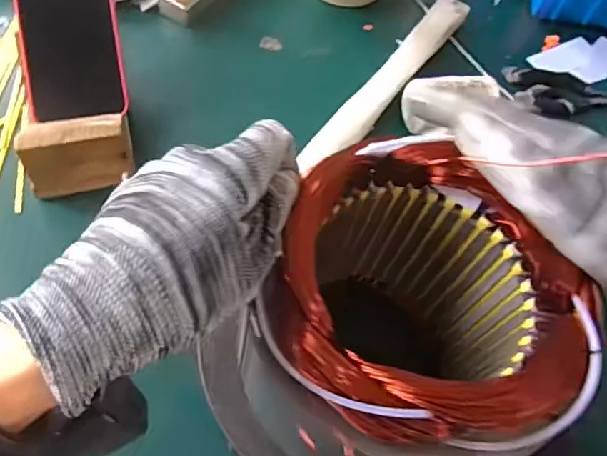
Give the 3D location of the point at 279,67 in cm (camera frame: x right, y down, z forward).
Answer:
(-2.5, -15.6, 53.9)

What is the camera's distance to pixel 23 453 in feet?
0.613

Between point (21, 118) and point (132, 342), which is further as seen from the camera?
point (21, 118)

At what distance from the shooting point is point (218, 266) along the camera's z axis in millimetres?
199

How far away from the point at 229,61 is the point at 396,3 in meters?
0.201

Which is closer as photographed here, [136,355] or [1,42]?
[136,355]

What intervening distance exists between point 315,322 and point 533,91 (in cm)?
40.0

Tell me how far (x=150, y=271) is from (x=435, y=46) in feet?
1.447

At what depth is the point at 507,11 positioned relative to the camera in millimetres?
607

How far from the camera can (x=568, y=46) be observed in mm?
596

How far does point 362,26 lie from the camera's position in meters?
0.583

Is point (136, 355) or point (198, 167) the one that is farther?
point (198, 167)

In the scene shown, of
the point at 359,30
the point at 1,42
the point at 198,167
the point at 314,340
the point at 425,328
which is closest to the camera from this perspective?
the point at 198,167

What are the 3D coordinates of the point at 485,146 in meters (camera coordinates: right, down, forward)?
(0.075, -0.035, 0.251)

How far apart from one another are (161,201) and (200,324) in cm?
4.6

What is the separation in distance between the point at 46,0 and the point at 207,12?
0.178 m

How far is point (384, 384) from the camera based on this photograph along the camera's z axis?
0.770 ft

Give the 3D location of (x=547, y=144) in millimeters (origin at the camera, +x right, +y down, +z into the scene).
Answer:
(100, -36, 255)

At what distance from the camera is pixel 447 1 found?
58.1 centimetres

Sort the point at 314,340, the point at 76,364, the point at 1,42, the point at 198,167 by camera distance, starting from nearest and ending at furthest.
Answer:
the point at 76,364 → the point at 198,167 → the point at 314,340 → the point at 1,42

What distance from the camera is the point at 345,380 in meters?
0.230

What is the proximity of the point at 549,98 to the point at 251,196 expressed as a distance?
413mm

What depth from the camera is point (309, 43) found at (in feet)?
1.845
